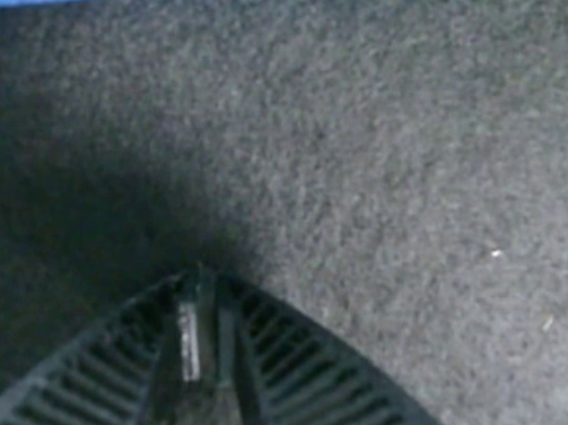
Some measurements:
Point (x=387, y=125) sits 12.3 cm from the camera.
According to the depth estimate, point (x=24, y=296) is 12.5 cm from the camera.
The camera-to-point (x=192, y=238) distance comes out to 12.5 cm.
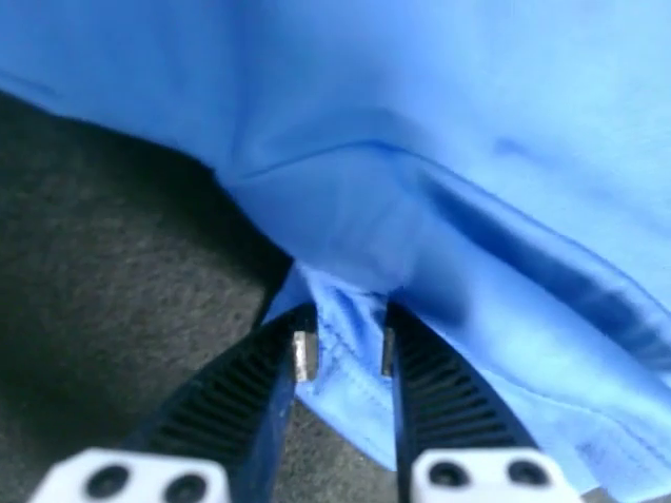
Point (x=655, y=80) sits 10.7 cm from the camera.
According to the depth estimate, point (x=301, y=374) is 12.1 cm from the camera.
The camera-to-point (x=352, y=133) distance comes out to 11.4 cm.
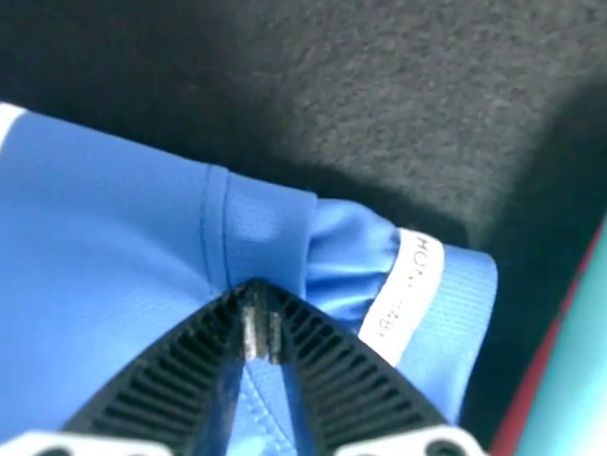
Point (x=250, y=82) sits 12.2 cm from the camera.
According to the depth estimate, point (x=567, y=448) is 10.9 cm from the camera.
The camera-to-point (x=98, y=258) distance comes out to 12.2 cm.
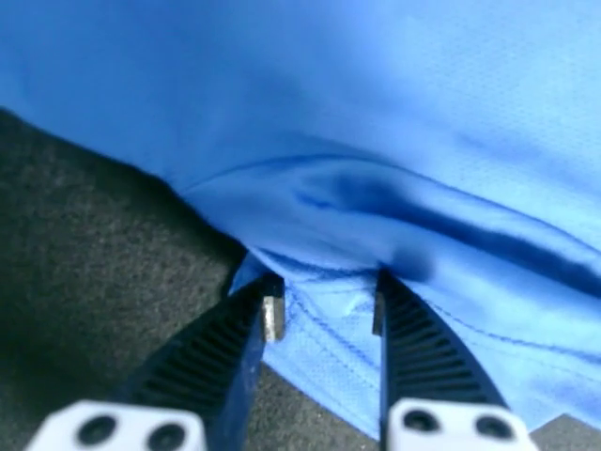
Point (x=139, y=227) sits 12.6 cm from the camera.
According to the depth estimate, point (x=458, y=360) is 9.0 cm from the camera.
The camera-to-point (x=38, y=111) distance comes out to 11.1 cm.
